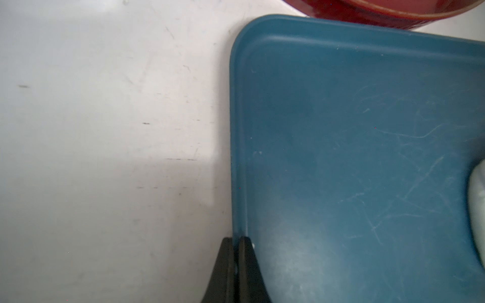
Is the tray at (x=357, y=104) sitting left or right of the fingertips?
Right
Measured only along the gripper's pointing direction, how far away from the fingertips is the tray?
5.6 centimeters
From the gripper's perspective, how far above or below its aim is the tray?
6.0 centimeters up
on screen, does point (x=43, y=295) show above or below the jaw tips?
Below
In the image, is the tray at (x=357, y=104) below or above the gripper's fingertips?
Above
